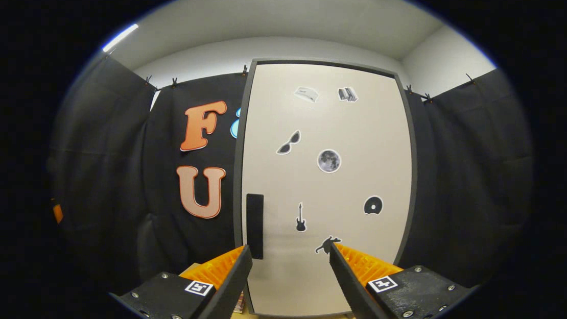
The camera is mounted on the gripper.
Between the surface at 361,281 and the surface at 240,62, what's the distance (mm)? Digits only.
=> 2006
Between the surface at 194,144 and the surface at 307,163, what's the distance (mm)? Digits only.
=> 831
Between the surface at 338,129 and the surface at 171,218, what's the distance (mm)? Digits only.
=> 1045
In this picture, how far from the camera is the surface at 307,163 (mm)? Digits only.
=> 300
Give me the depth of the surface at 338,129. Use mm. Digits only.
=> 305
